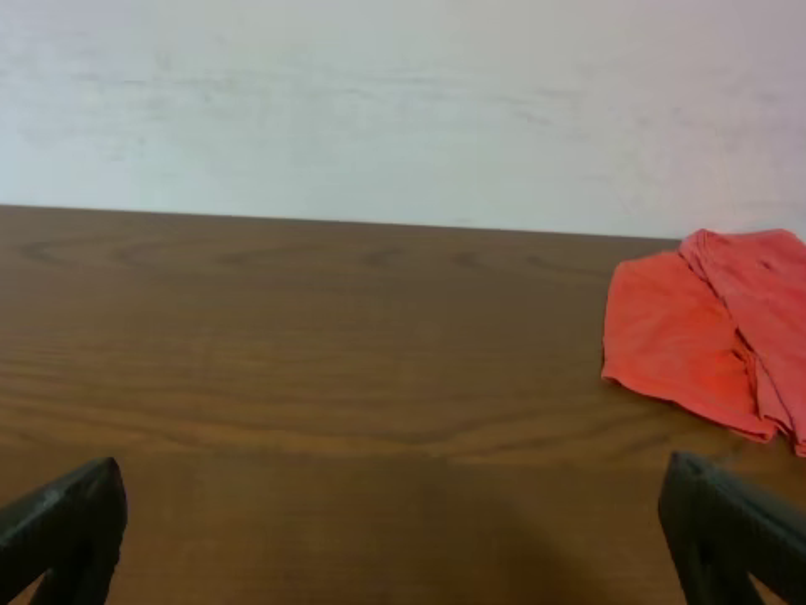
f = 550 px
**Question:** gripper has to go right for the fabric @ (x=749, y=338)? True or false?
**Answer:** True

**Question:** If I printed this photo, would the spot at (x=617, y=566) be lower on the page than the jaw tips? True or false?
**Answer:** True.

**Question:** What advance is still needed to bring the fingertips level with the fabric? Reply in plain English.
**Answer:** Along the gripper's pointing direction, the fabric lies ahead of the fingertips by 0.307 metres.

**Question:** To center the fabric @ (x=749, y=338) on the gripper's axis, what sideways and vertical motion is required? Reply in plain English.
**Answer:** The alignment correction needed for the fabric @ (x=749, y=338) in the gripper frame is 0.284 metres right and 0.134 metres down.

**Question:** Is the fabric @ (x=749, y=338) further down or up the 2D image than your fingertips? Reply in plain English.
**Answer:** The fabric @ (x=749, y=338) is further up in the 2D image.

